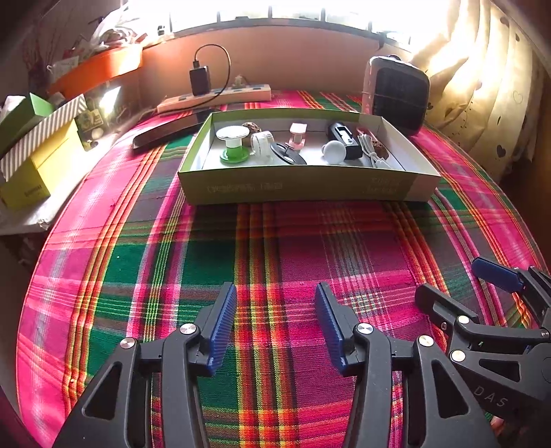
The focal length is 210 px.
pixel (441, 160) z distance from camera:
10 inches
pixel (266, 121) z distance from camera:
10 inches
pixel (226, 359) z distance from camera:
4 inches
